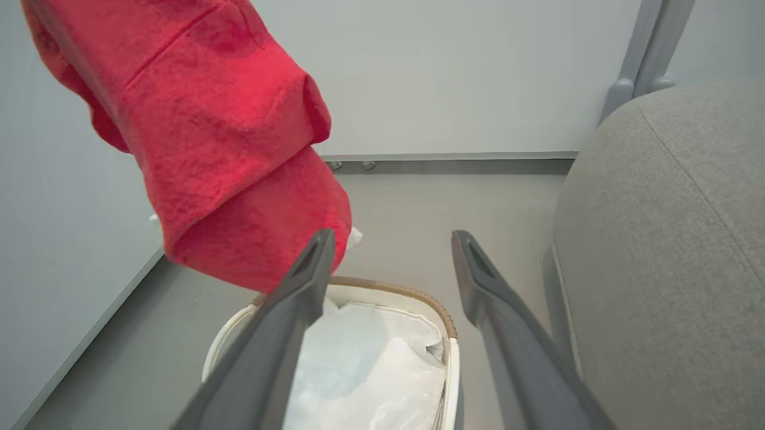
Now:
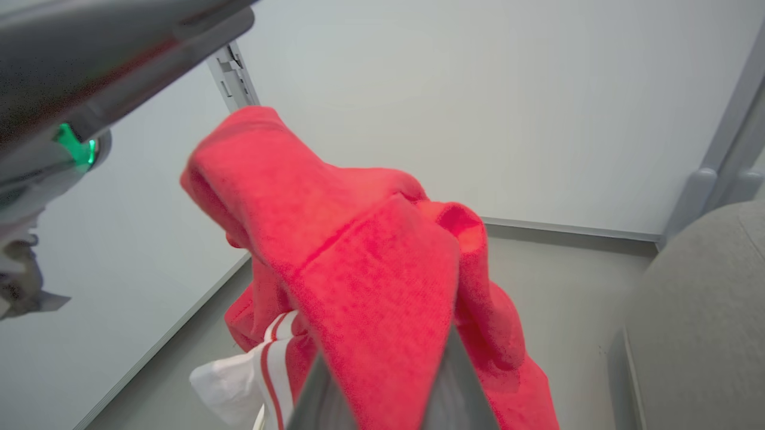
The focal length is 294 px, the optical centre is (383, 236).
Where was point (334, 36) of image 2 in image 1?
out of view
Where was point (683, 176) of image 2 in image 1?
[600, 89]
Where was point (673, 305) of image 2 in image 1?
[584, 197]
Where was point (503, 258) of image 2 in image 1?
[444, 191]
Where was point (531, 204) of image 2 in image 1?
[465, 132]
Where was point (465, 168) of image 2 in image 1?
[398, 99]
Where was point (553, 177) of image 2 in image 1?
[483, 101]
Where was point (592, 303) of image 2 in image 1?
[525, 221]
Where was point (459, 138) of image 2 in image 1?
[388, 66]
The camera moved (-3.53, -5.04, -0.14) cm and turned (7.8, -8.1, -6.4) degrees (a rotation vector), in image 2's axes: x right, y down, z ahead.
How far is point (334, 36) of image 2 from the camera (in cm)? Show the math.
Match in image 1: out of view, so can't triangulate
Depth ≈ 63.3 cm
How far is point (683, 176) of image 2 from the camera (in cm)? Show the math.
Match in image 1: (600, 89)
Lens distortion: too large to triangulate
Depth ≈ 53.9 cm
